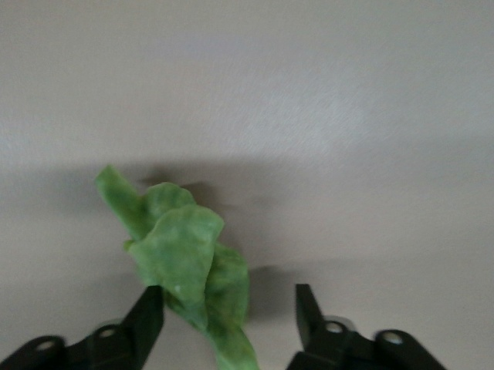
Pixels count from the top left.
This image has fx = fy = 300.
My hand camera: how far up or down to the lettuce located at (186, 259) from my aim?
In the wrist camera image, the vertical offset of the lettuce located at (186, 259) from the gripper's pointing line is 2.9 cm up.
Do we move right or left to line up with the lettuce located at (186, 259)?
With the gripper as reference, the lettuce located at (186, 259) sits to the left.
